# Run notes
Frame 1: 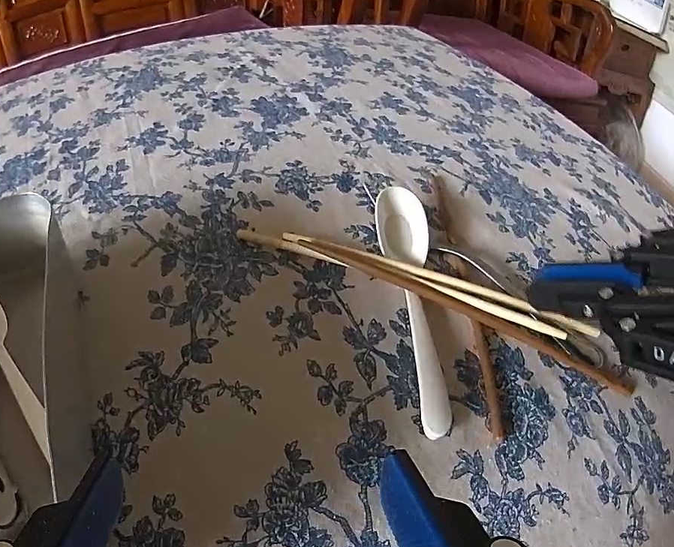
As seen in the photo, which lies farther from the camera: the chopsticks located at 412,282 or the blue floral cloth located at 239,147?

blue floral cloth

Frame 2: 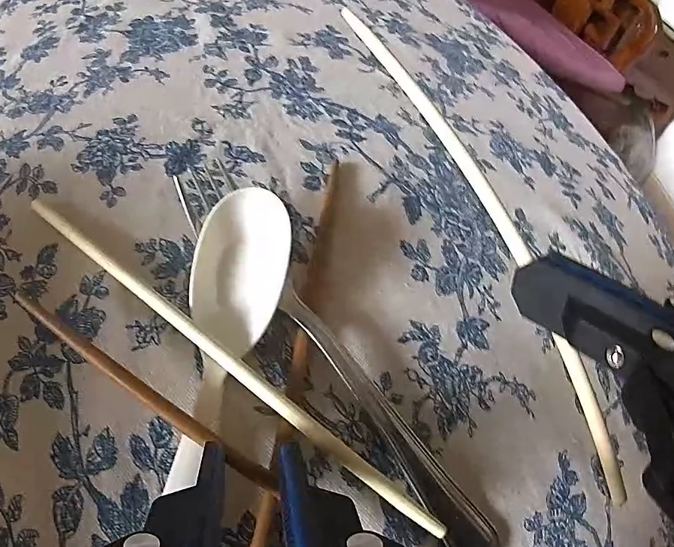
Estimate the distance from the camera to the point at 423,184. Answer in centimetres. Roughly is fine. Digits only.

23

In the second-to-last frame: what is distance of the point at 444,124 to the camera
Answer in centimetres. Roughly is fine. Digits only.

42

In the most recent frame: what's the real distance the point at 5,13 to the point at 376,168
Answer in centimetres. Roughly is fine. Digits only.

31

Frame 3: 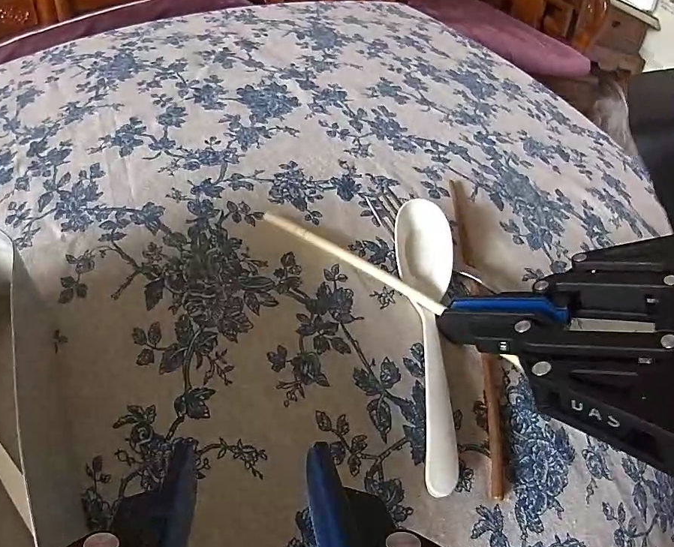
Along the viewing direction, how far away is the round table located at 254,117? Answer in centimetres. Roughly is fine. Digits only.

34

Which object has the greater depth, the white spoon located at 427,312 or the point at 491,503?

white spoon located at 427,312

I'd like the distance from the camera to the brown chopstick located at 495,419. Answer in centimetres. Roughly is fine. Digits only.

19

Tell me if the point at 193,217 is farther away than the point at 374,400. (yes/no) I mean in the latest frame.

Yes

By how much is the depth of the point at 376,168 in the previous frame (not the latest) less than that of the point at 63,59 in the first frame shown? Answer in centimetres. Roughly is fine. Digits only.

62

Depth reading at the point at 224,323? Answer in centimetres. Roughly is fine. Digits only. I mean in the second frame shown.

15

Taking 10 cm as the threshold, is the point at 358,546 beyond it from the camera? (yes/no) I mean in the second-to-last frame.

No

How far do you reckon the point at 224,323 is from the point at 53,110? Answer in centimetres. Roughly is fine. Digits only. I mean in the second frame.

15

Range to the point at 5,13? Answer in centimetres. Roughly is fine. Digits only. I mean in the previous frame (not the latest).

25

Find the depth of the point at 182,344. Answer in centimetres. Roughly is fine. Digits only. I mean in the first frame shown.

21

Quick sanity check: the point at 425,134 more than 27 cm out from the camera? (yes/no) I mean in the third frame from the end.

Yes

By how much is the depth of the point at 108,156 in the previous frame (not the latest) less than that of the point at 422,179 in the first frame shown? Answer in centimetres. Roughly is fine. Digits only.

15

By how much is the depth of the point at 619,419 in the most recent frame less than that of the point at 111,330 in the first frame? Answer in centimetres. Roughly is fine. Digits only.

9

